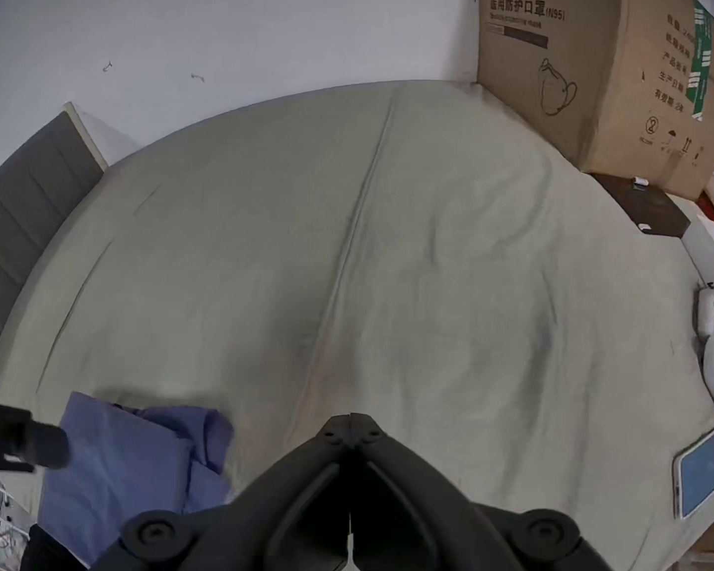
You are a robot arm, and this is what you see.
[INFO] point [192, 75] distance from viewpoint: 0.677 metres
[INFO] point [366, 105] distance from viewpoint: 0.610 metres
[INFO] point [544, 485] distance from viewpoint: 0.149 metres
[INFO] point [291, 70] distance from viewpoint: 0.730 metres
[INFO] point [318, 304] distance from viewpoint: 0.270 metres
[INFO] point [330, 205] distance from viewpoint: 0.364 metres
